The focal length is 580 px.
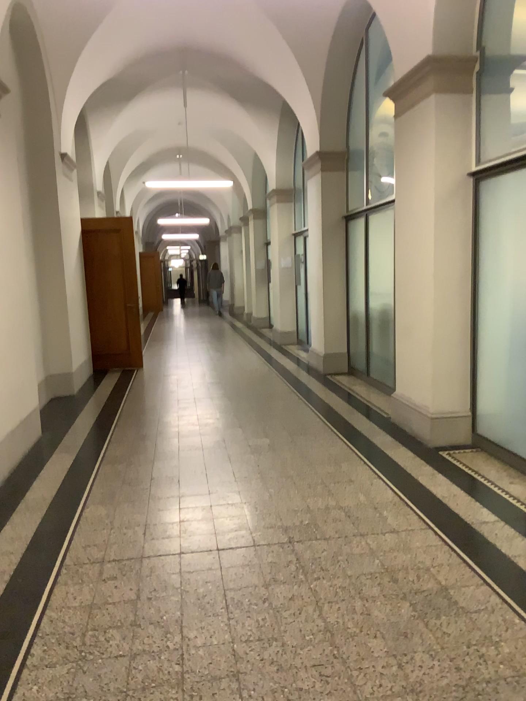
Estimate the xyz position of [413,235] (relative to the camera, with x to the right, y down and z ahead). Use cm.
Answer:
(126, -95, 493)

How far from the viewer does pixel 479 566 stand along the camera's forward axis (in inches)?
112

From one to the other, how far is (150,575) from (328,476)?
5.34ft

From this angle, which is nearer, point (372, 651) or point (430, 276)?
point (372, 651)

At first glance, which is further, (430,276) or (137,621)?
(430,276)

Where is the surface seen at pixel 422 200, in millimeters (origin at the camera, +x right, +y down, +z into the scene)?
(1290, -1215, 4770)

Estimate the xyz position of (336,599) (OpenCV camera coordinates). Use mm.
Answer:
(325, 1122, 2604)

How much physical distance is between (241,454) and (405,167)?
9.17ft

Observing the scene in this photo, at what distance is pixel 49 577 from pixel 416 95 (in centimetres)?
433

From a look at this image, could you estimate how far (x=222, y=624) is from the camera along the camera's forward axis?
2.46m

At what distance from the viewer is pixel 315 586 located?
2.72 m

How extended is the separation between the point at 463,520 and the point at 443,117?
303 cm

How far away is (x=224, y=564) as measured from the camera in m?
2.95

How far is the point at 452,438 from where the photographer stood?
4723 millimetres

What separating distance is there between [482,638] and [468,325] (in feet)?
9.81

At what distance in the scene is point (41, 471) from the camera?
4.39 meters

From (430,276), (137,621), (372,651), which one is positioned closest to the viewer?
(372,651)

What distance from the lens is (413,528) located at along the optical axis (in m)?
3.28

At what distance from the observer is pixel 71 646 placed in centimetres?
236

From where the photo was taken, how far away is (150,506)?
12.1 ft

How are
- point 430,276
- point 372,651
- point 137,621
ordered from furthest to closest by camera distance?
point 430,276 → point 137,621 → point 372,651

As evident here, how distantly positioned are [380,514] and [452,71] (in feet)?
11.0
